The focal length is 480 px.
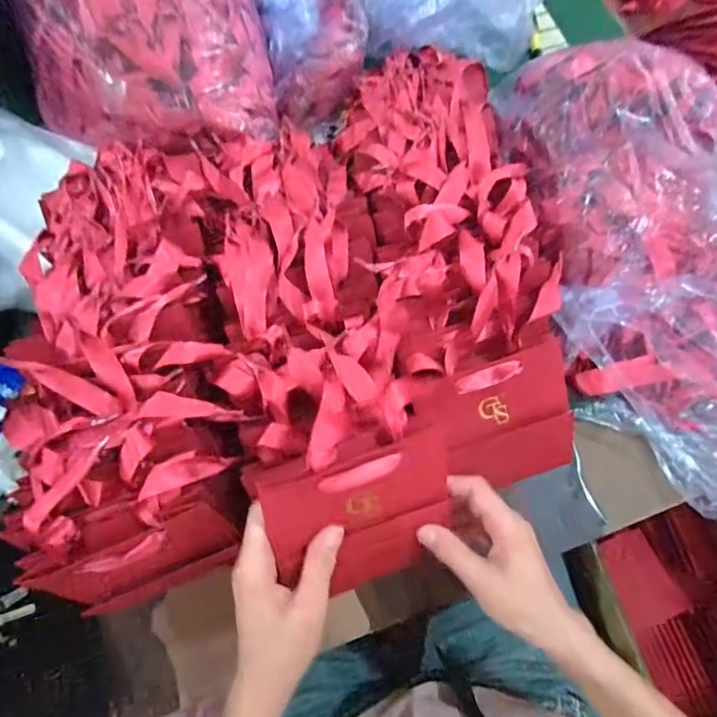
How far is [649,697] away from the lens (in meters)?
0.32

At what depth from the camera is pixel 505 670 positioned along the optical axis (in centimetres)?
48.4

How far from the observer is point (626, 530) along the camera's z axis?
0.83m

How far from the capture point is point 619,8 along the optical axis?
27.53 inches

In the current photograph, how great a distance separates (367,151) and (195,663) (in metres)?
0.51

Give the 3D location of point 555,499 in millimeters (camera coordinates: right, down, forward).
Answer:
(196, 141, 471)

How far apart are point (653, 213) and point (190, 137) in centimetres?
45.1

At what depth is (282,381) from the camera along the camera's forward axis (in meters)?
0.39

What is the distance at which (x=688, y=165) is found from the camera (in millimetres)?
449

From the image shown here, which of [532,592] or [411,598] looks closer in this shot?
[532,592]

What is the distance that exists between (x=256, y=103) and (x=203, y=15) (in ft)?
0.29

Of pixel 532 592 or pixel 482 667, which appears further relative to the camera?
pixel 482 667

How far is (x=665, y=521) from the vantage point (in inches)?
30.78

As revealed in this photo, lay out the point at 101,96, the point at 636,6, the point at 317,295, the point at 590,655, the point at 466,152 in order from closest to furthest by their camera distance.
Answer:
the point at 590,655, the point at 317,295, the point at 466,152, the point at 101,96, the point at 636,6

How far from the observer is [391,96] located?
0.50m

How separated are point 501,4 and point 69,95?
0.49m

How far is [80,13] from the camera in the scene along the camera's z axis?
490 millimetres

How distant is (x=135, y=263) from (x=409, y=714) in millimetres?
468

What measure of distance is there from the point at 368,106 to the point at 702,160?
0.32 meters

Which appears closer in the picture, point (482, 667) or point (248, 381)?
point (248, 381)

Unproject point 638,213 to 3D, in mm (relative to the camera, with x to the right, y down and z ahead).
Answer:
(248, -127, 423)

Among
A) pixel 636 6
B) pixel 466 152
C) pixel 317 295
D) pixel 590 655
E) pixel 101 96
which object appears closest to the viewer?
pixel 590 655

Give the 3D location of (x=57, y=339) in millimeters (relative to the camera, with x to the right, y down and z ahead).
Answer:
(-238, -14, 390)
